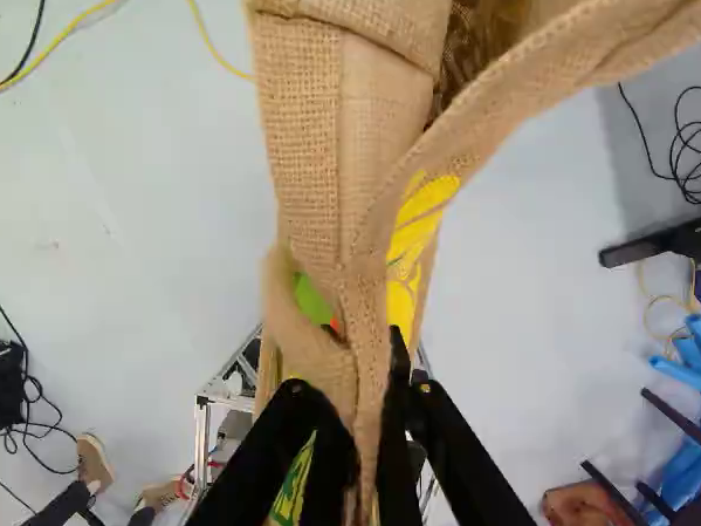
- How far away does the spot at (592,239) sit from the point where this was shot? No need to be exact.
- around 98 centimeters
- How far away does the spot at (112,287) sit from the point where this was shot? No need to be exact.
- around 115 centimeters
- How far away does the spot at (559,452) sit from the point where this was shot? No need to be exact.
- around 119 centimeters
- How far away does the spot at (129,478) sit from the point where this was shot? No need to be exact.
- around 136 centimeters
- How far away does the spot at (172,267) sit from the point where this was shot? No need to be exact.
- around 112 centimeters
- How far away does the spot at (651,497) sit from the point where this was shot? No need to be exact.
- around 112 centimeters
